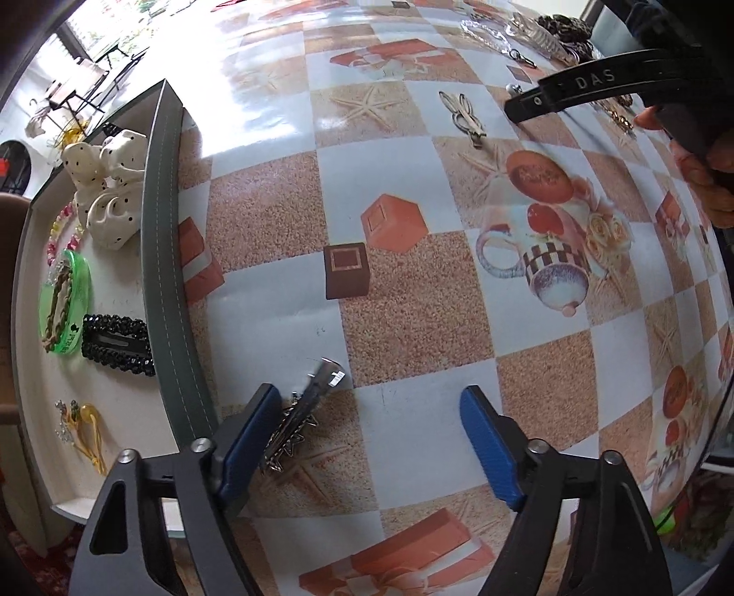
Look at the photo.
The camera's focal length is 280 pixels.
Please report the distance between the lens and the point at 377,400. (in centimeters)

around 11.8 cm

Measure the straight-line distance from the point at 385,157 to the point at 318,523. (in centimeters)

around 19.2 cm

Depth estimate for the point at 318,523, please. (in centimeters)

around 10.8 cm

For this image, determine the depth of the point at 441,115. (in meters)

around 0.144 m

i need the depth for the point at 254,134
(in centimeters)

around 14.1 cm

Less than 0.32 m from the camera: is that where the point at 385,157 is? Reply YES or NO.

YES

